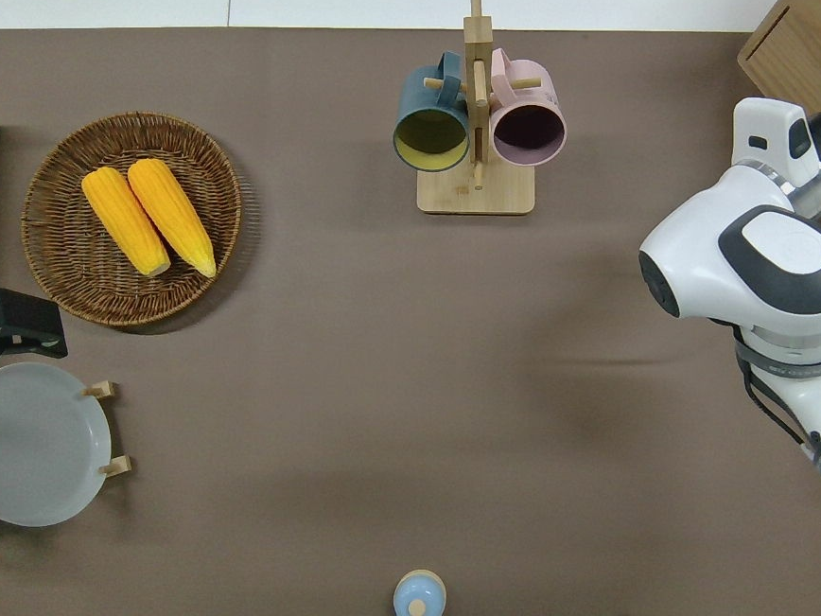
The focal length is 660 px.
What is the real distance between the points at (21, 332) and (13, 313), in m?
0.017
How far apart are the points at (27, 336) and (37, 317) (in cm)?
2.4
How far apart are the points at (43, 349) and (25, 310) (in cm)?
5.8
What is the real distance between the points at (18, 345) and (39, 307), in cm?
3.2
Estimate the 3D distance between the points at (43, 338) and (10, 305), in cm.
4.0
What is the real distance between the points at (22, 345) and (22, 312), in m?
0.035
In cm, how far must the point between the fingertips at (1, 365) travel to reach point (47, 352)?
5.5
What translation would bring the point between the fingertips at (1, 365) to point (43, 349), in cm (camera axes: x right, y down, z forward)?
4.9, -1.5, -2.3
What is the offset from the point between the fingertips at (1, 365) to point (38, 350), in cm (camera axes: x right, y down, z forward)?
5.0, -1.5, -3.0
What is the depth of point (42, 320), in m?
0.475
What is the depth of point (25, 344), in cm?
47.2
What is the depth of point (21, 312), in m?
0.451
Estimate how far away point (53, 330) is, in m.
0.471
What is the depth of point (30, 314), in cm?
45.5
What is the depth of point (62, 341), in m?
0.514
